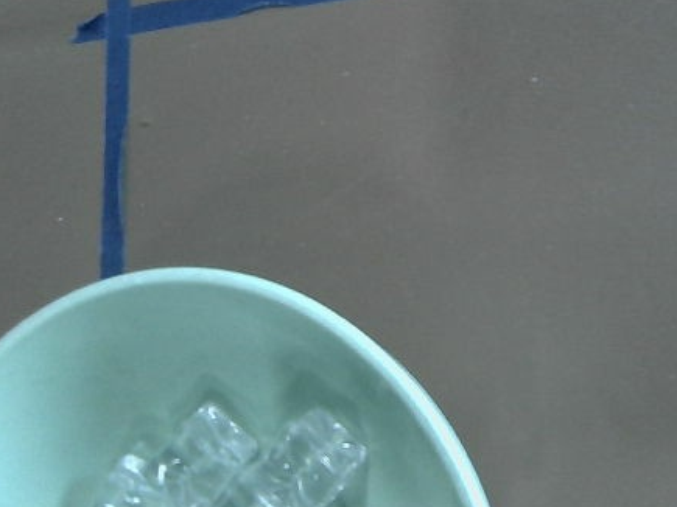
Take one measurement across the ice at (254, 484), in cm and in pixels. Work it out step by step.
Physical size ≈ 6.7 cm
Edge pixels: (106, 484), (347, 484)
Apparent size = 347 - 106 = 241 px
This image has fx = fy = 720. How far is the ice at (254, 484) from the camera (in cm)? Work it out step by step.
Distance = focal length * physical size / apparent size = 720 * 6.7 / 241 = 20.0 cm
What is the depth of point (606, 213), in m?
0.201
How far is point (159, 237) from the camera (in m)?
0.242
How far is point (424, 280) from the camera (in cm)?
21.3
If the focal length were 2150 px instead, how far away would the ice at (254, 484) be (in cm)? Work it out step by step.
Distance = focal length * physical size / apparent size = 2150 * 6.7 / 241 = 59.8 cm
